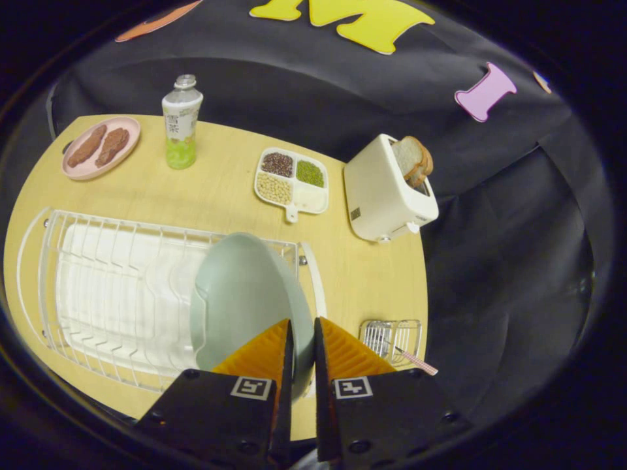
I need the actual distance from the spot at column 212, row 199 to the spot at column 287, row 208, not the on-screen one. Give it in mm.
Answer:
144 millimeters.
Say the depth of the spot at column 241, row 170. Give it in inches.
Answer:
15.8 inches.
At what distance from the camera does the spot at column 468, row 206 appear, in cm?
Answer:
72.3 centimeters.
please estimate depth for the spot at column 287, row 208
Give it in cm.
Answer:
40.3 centimeters.
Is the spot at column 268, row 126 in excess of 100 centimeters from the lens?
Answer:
Nope.
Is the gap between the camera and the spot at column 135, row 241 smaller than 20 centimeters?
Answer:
Nope.
